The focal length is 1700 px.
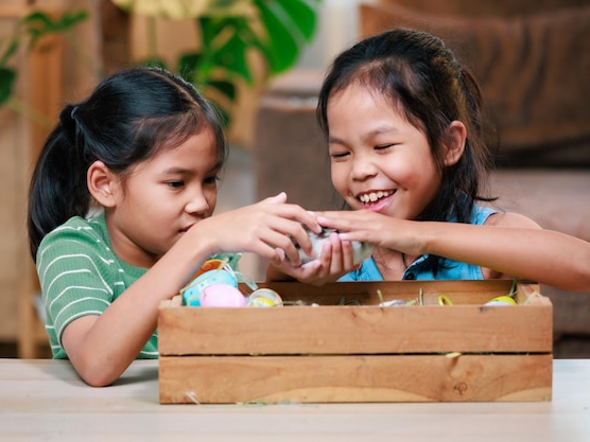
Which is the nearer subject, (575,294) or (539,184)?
(575,294)

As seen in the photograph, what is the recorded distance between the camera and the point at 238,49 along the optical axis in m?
6.11

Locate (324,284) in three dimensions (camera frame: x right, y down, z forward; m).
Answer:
(0.04, 0.08, 2.19)

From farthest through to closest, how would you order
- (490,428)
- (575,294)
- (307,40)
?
(307,40)
(575,294)
(490,428)

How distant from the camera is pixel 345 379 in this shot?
5.98 ft

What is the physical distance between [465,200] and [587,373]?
2.34 feet

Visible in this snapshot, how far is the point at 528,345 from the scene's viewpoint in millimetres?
1813

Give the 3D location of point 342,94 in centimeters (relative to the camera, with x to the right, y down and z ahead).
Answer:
(7, -19, 254)

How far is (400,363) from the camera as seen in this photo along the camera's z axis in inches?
71.5

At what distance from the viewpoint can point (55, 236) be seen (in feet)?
7.82

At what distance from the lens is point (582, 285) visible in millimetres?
2167

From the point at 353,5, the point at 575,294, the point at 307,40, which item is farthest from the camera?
the point at 353,5

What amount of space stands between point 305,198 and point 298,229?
9.81 ft

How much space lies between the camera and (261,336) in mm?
1805

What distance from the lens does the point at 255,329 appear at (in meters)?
1.80

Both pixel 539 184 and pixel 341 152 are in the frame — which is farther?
pixel 539 184

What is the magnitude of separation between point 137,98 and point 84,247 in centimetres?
26

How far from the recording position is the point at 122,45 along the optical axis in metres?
6.77

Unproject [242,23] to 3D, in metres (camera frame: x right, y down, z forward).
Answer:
(-0.18, -0.69, 5.94)

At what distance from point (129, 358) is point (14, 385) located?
0.45 feet

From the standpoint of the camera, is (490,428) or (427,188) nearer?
(490,428)

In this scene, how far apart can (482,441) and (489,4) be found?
4.59 m

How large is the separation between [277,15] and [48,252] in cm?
384
